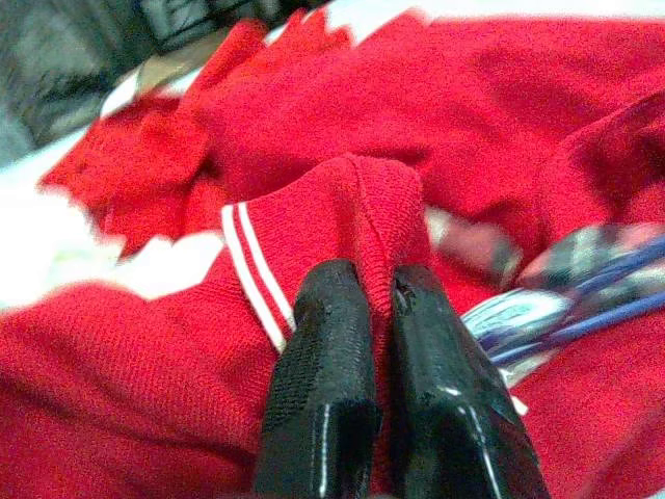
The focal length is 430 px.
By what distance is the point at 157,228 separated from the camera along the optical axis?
0.235 m

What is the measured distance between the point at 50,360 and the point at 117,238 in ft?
0.479

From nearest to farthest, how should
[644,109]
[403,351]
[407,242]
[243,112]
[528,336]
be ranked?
[403,351]
[407,242]
[528,336]
[644,109]
[243,112]

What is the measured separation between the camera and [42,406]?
0.092 m

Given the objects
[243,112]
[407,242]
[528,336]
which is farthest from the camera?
[243,112]

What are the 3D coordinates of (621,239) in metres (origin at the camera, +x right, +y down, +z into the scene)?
(0.097, -0.006, 0.139)

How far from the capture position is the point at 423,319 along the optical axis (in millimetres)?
68

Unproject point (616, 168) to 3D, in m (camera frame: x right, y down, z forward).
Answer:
(0.113, -0.035, 0.164)

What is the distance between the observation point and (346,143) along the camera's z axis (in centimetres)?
18.6

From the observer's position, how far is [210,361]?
93mm

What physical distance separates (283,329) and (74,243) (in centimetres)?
14.6

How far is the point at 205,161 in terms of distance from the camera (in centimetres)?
25.1

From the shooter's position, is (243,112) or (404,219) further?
(243,112)

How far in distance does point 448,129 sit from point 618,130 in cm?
6.7

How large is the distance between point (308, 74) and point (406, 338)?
0.587 feet

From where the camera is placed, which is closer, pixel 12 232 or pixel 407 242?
pixel 407 242

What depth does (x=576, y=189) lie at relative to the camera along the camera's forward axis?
0.541 feet

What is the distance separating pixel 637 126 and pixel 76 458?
213 millimetres

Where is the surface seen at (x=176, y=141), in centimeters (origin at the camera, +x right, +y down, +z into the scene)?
(-9.8, -7.1, 25.8)

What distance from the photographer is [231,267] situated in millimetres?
115

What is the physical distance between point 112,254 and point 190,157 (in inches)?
3.03

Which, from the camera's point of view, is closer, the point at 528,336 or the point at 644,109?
the point at 528,336

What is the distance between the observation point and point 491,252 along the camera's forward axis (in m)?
0.172
